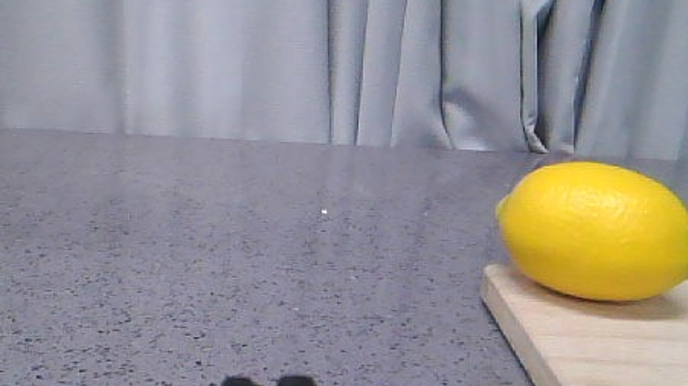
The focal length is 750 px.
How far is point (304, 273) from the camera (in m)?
0.422
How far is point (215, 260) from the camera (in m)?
0.435
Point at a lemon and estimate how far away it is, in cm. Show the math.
Pixel: (595, 231)
Opposite edges: (602, 164), (602, 299)
Size in pixels = 299 - 164 = 135 px
Physical size ≈ 6.3 cm
Distance from the camera = focal length * physical size / size in pixels = 750 * 6.3 / 135 = 35.0 cm
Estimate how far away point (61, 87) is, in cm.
70.0
